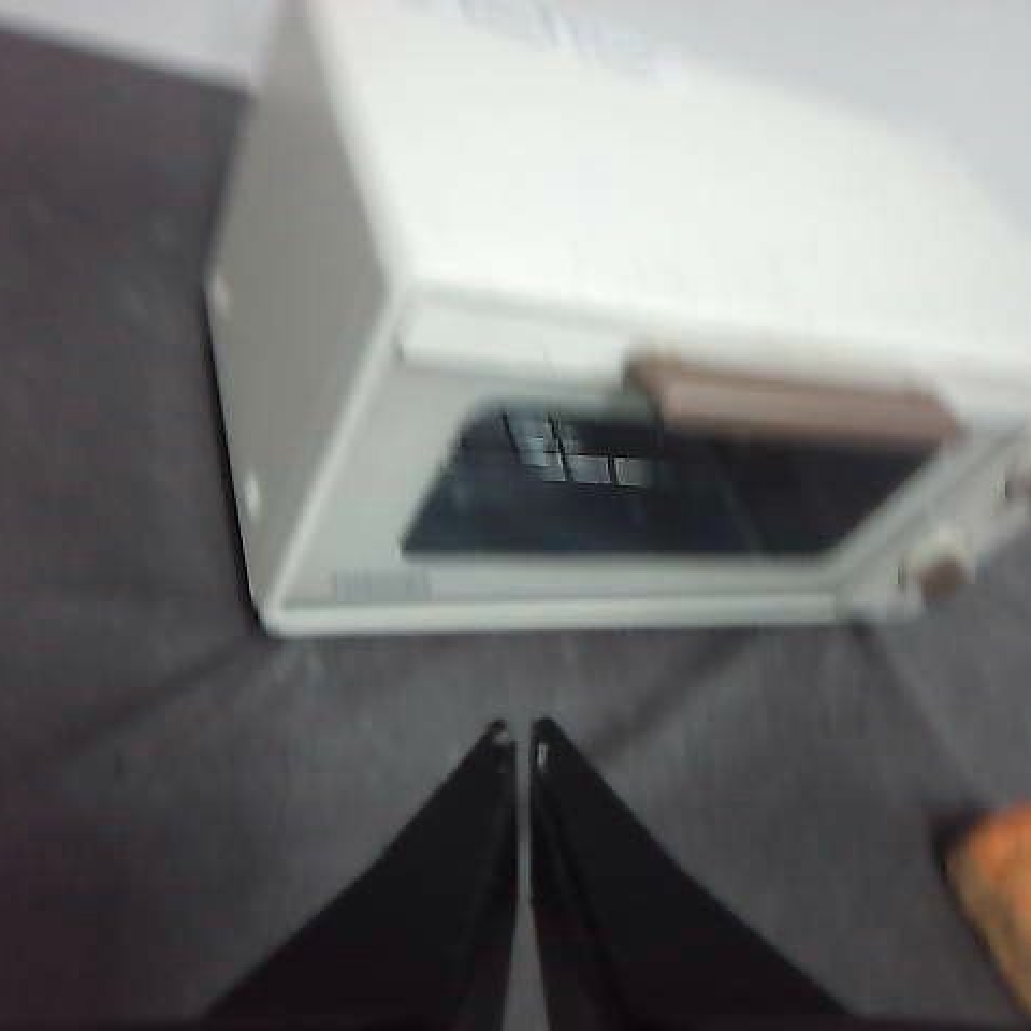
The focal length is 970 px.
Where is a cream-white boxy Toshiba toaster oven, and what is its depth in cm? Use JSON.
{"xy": [606, 334], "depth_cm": 29.1}
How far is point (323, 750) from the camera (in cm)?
38.0
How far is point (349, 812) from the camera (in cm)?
36.8
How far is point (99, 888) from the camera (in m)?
0.318
